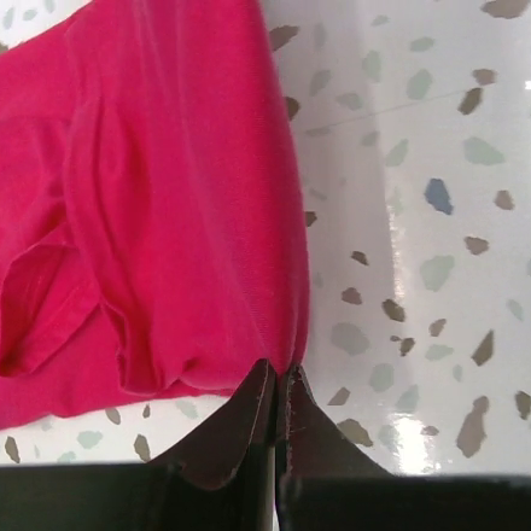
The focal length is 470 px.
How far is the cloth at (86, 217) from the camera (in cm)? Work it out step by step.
Real size ~ 23.7 cm
Edges: (52, 29), (121, 404)
Size in the image = sqrt((121 - 52)**2 + (404 - 29)**2) = 381 px
Distance from the camera = focal length * real size / size in the image = 470 * 23.7 / 381 = 29.2 cm
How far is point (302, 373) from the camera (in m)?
0.130
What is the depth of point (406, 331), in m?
0.239
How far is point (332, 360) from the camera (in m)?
0.251
